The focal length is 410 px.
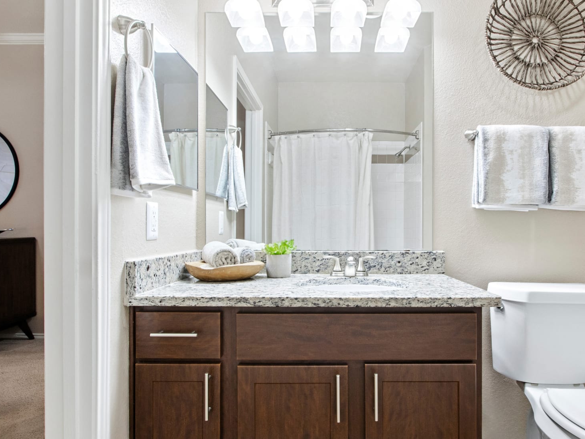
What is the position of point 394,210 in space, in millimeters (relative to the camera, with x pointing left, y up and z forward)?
(-451, 38, 1786)

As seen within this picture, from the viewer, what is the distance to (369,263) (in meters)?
1.77

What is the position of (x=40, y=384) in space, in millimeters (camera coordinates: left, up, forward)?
(1520, -997, 2633)

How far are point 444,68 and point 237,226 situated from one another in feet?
3.77

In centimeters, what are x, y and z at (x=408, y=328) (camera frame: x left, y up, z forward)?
(-35, -33, 123)

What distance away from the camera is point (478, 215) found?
1745 mm

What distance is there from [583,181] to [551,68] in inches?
20.4

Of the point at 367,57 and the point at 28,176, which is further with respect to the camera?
the point at 28,176

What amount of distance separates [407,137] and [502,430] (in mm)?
1316

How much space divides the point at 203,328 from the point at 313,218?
748 millimetres

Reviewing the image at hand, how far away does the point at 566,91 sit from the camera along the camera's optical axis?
1699 mm

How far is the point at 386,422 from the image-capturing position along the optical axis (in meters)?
1.23

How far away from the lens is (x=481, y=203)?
1637mm

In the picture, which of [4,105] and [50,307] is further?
[4,105]

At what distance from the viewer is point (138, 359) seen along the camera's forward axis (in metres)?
1.31

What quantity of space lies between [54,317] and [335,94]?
135cm

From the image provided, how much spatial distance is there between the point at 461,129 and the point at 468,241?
488mm

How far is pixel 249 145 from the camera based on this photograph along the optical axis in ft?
6.22

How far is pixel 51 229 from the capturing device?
3.71 ft

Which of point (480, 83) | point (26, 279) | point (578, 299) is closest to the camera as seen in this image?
point (578, 299)

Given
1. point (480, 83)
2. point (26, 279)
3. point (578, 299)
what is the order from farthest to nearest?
point (26, 279), point (480, 83), point (578, 299)

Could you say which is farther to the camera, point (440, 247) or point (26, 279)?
point (26, 279)

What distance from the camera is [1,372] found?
110 inches
